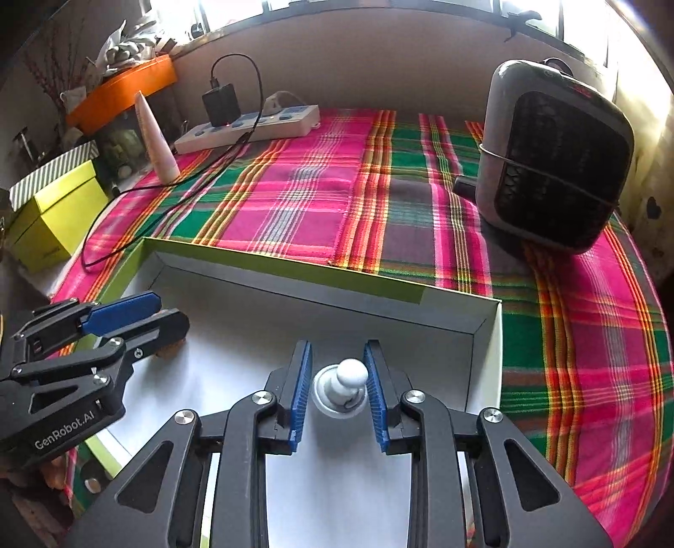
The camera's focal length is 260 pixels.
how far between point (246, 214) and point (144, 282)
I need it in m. 0.11
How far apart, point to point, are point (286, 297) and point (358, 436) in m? 0.09
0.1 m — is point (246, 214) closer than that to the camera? No.
